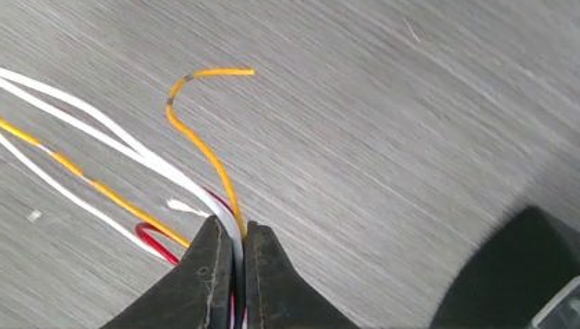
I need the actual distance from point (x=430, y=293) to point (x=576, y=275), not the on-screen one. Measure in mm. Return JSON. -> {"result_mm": 84}
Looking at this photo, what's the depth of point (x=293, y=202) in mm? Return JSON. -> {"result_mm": 317}
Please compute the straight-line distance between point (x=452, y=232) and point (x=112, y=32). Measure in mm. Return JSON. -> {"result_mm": 203}
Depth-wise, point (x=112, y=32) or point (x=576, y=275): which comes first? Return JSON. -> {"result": "point (x=576, y=275)"}
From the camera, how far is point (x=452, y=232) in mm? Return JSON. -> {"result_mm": 315}
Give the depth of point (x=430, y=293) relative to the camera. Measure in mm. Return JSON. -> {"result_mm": 324}
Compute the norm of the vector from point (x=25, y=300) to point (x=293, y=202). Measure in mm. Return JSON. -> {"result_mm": 171}
